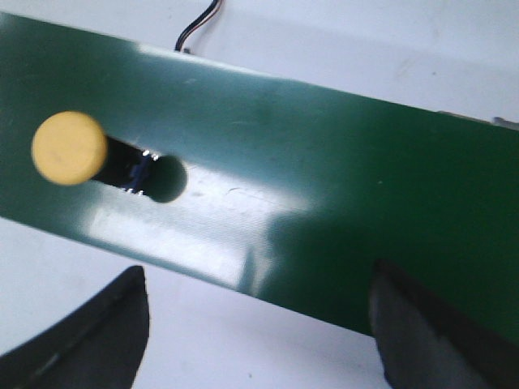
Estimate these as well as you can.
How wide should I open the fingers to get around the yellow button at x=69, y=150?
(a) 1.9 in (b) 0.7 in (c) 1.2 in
c
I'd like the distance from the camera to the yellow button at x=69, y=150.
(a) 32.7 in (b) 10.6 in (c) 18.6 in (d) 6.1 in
d
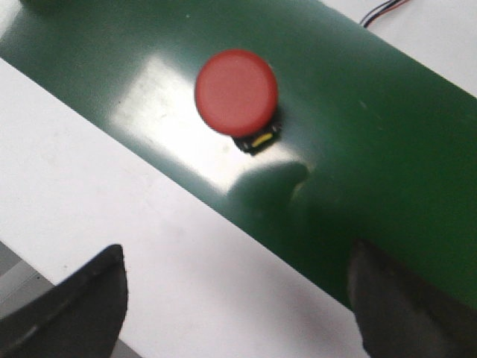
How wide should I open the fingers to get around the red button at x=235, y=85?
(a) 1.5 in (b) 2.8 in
a
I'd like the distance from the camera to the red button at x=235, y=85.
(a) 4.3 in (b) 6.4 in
b
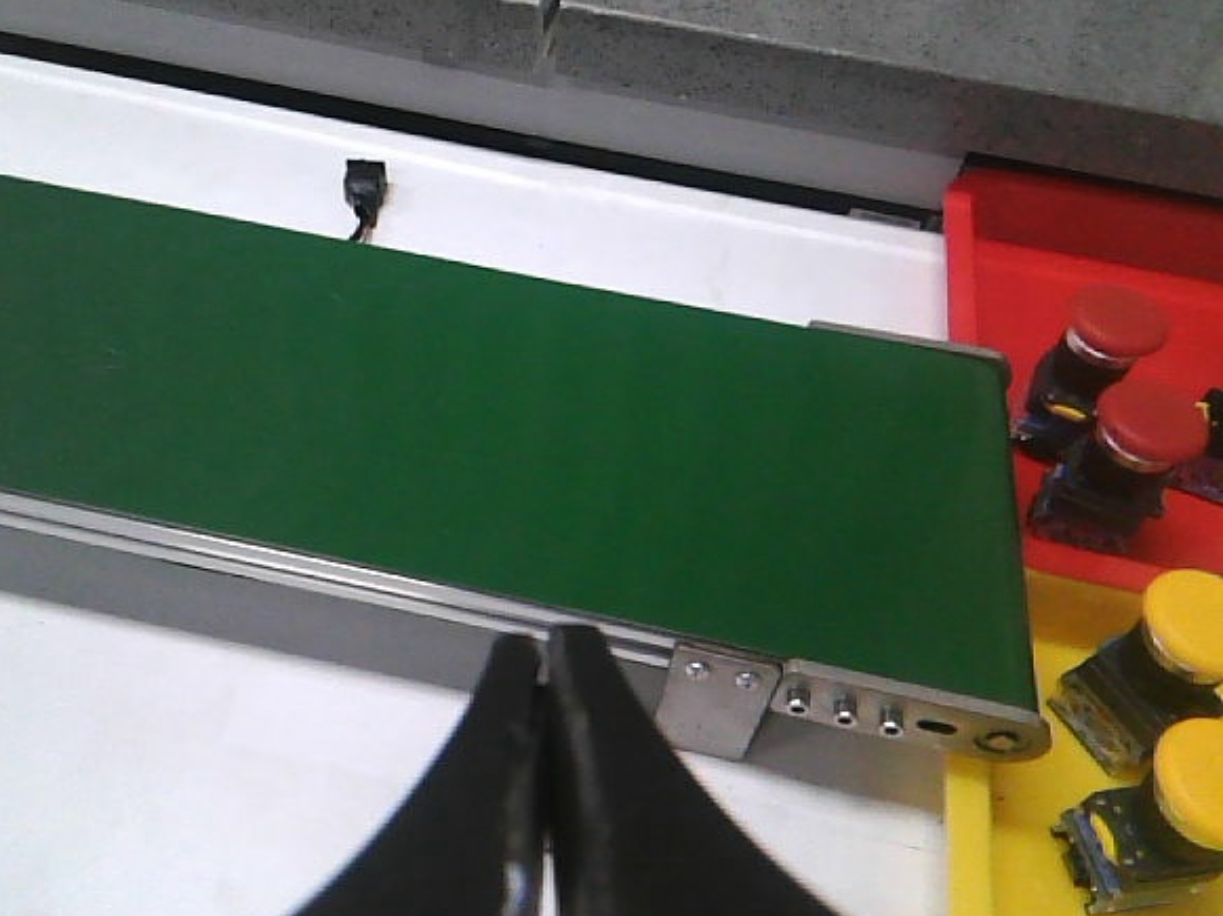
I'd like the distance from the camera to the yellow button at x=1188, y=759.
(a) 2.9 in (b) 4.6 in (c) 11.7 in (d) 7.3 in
c
